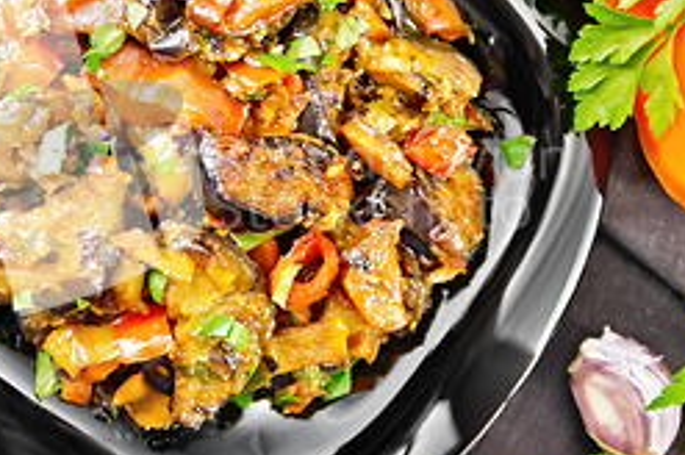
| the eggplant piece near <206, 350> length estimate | 1.6 inches |
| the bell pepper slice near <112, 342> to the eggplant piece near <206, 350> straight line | 0.8 inches |
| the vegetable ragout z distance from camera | 7.9 inches |
